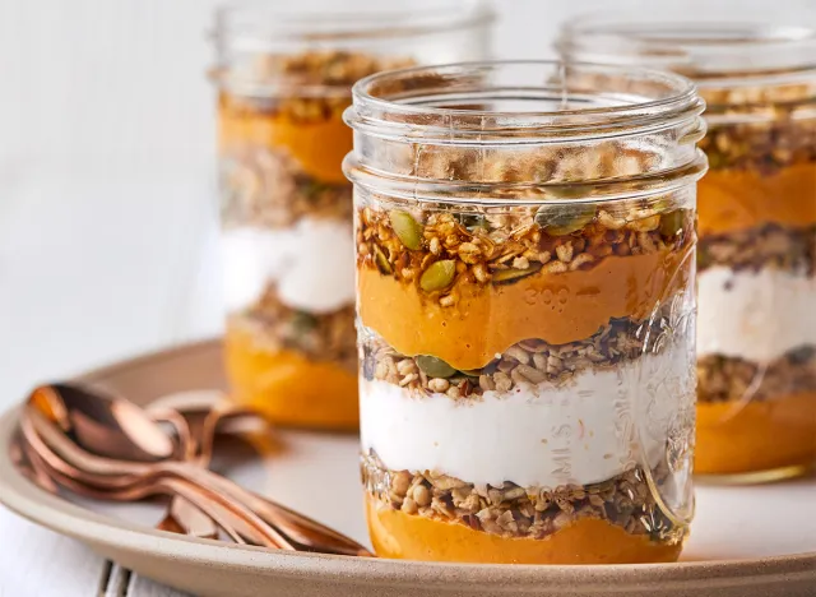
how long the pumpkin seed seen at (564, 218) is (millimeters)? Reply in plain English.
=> The estimate for the length of the pumpkin seed seen at (564, 218) is 14 mm.
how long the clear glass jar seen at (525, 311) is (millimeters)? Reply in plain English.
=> The estimate for the length of the clear glass jar seen at (525, 311) is 122 mm.
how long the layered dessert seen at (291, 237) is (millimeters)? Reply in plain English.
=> The estimate for the length of the layered dessert seen at (291, 237) is 116 mm.
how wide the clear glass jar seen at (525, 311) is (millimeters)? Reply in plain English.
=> The clear glass jar seen at (525, 311) measures 80 mm across.
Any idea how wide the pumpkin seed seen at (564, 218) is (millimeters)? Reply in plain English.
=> The span of the pumpkin seed seen at (564, 218) from edge to edge is 7 mm.
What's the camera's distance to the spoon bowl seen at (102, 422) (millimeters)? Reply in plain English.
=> From the viewpoint of this photo, the spoon bowl seen at (102, 422) is 634 mm away.
